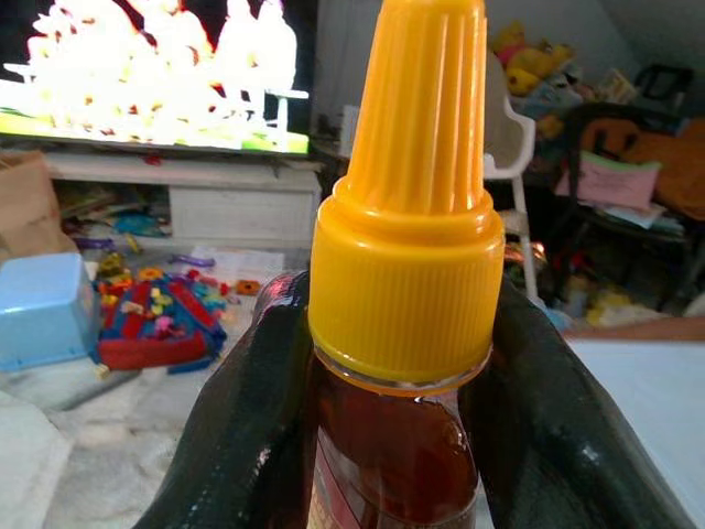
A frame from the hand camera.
Question: At what distance from the camera does the yellow cap at [407, 211] appear, in centimeters? Answer in JSON.
Answer: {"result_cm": 5.9}

Question: At what distance from the camera does the surface at [101, 306] appear, in centimeters? Answer in JSON.
Answer: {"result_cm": 131.2}

Question: At what distance from the camera does the surface at [489, 337] appear, in centimeters? Answer in JSON.
Answer: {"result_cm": 6.8}

Question: At what distance from the camera does the surface at [102, 358] appear, in centimeters? Answer in JSON.
Answer: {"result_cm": 113.5}

Question: At what distance from the camera does the surface at [437, 514] appear, in centimeters? Answer in JSON.
Answer: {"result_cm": 7.3}

